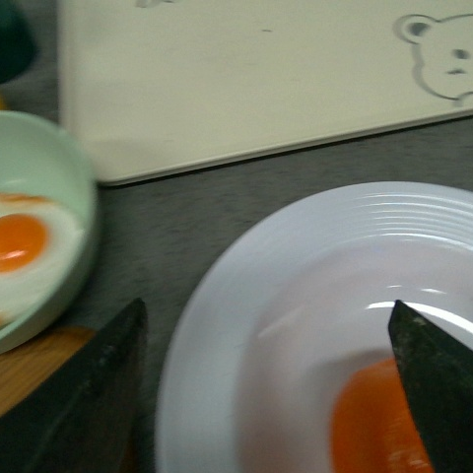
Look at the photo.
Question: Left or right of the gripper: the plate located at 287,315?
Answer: right

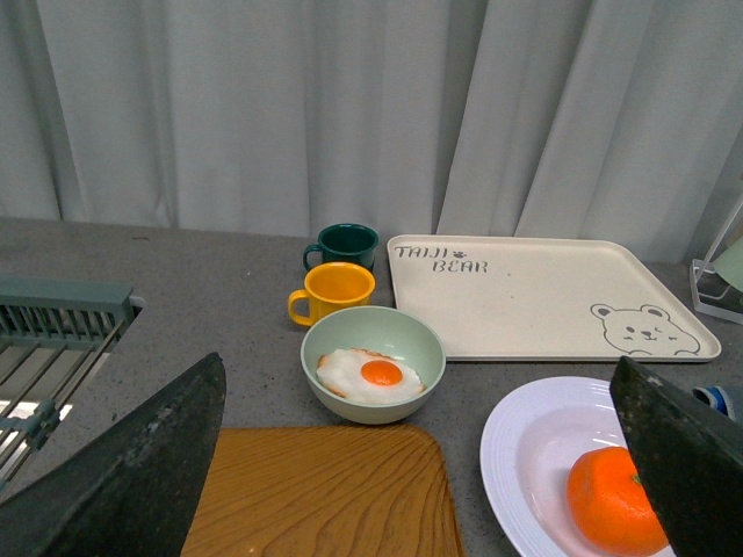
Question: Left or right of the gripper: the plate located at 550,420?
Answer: right

